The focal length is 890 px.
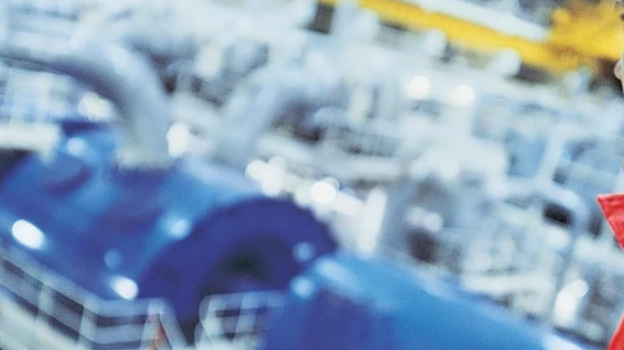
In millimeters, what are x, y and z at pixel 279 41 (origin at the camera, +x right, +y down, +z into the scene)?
(-489, -2007, 13292)

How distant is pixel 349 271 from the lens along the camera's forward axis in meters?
6.92

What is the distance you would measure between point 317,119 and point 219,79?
202 centimetres

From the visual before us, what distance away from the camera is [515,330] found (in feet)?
19.3

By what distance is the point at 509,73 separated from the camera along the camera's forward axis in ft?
91.7

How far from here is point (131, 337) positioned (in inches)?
276

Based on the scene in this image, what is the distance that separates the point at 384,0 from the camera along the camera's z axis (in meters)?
22.7

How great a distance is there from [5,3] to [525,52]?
21.6m

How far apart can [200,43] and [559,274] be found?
6.09 metres

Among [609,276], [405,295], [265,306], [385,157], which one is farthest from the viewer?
[385,157]

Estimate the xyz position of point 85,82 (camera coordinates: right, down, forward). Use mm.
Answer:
(-1986, -813, 7822)

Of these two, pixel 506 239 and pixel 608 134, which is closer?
pixel 506 239

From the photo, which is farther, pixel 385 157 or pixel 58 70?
pixel 385 157

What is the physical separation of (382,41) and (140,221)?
1583 centimetres

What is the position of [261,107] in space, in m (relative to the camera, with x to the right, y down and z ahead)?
(-0.57, -0.76, 9.90)

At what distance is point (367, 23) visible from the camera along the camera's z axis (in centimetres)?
1786

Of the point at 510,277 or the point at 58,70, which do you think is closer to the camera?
the point at 58,70

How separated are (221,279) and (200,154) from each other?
262 centimetres

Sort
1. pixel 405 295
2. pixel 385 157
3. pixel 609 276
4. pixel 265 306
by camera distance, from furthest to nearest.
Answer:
pixel 385 157
pixel 609 276
pixel 265 306
pixel 405 295

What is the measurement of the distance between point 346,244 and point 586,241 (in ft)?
9.92

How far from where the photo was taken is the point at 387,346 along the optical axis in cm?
630

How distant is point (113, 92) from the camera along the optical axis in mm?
7919

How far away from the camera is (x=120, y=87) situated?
311 inches
